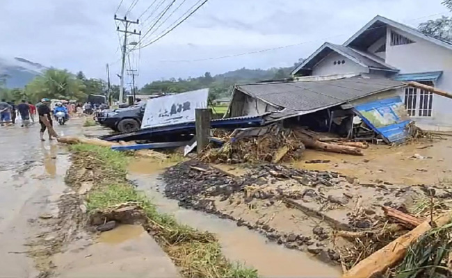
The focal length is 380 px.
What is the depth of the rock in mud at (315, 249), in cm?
446.9
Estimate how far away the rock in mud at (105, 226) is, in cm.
475.0
